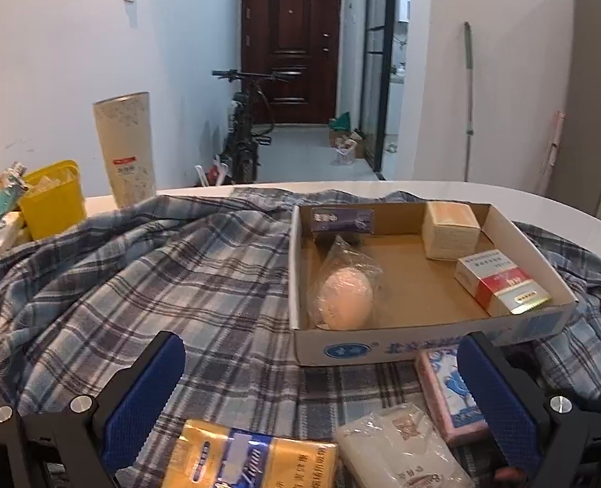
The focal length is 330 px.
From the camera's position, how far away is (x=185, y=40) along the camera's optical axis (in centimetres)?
159.9

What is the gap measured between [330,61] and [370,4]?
1.296m

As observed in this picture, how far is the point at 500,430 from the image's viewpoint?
0.069 m

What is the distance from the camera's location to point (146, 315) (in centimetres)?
26.3

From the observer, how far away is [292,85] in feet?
12.096

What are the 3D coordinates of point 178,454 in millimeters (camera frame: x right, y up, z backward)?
(-67, -112, -141)

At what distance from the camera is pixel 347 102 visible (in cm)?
335.9

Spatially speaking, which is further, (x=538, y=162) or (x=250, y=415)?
(x=538, y=162)

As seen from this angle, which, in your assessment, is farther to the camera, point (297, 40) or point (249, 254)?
point (297, 40)

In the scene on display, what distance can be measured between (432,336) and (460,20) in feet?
5.117

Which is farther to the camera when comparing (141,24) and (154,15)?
(154,15)

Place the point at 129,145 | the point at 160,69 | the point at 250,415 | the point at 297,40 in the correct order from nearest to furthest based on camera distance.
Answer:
the point at 250,415 < the point at 129,145 < the point at 160,69 < the point at 297,40

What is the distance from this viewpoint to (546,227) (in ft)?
1.341

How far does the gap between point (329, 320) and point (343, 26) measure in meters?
3.966

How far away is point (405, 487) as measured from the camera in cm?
12.4

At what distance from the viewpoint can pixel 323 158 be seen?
290.9 cm

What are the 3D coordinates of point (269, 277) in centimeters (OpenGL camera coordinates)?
(-2.9, -3.2, -31.3)

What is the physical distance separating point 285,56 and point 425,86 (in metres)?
2.783

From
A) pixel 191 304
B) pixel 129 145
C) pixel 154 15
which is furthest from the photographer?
pixel 154 15

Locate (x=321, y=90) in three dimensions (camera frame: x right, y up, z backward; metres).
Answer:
(0.240, 1.890, -3.726)

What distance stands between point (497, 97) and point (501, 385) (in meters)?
1.718

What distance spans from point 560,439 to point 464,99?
163.9cm

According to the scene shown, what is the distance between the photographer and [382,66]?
7.166ft
